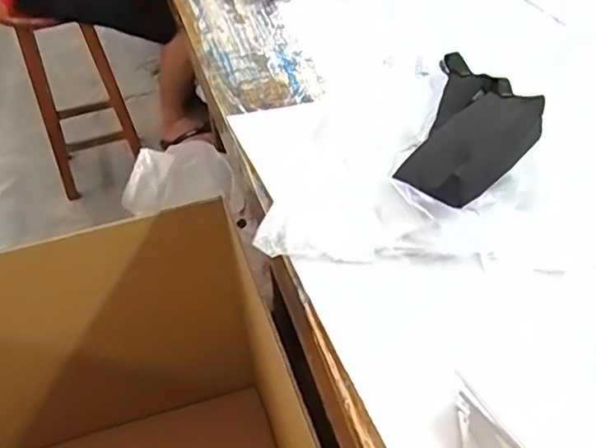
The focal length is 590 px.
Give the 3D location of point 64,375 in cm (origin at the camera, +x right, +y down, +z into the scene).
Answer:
(-44.9, 29.1, 114.2)

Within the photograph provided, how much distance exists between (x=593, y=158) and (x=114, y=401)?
3.309 ft

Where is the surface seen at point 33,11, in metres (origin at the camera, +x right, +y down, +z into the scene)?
(-0.838, -0.671, 1.879)

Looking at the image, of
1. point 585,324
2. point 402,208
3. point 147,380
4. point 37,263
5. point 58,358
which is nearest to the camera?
point 585,324

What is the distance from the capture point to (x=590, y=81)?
91.5cm

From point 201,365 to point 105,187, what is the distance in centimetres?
127.6

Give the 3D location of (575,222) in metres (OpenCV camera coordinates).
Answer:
(0.299, -0.001, 0.640)

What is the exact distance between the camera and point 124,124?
6.929ft

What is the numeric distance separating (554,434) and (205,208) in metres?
0.628

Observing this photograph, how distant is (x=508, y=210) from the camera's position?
63.9cm

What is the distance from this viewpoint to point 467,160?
60.2 cm

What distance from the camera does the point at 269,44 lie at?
1.083 m

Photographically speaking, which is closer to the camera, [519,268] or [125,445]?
[519,268]

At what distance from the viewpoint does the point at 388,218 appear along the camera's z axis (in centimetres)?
64.6

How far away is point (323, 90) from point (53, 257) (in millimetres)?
502

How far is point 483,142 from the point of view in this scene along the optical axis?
618 mm

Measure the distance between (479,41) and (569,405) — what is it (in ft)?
2.320

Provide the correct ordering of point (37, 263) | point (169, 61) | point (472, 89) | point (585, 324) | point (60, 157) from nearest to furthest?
point (585, 324) → point (472, 89) → point (37, 263) → point (169, 61) → point (60, 157)

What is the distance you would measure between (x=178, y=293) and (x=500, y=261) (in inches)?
25.33

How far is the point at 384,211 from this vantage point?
25.71 inches

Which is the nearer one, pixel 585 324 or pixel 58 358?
pixel 585 324

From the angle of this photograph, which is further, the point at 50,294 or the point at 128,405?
the point at 128,405

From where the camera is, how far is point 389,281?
61.8 cm
